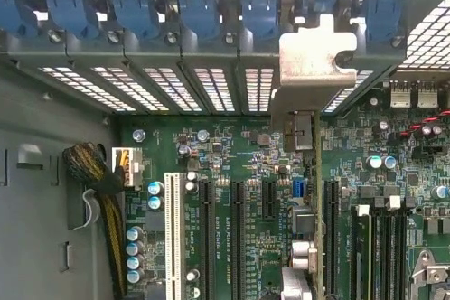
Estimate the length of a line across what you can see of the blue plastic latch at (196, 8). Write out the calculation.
True span ≈ 1.2 cm
Opposite edges: (179, 11), (217, 5)
Span in pixels = sqrt((217 - 179)^2 + (11 - 5)^2) = 38 px
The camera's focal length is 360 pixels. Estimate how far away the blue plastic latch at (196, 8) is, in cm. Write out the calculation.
Distance = focal length * true span / span in pixels = 360 * 1.2 / 38 = 11.4 cm
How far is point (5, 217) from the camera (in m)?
0.137
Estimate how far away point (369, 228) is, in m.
0.213
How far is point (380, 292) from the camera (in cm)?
24.5
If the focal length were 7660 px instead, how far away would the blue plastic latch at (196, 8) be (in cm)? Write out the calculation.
Distance = focal length * true span / span in pixels = 7660 * 1.2 / 38 = 241.9 cm
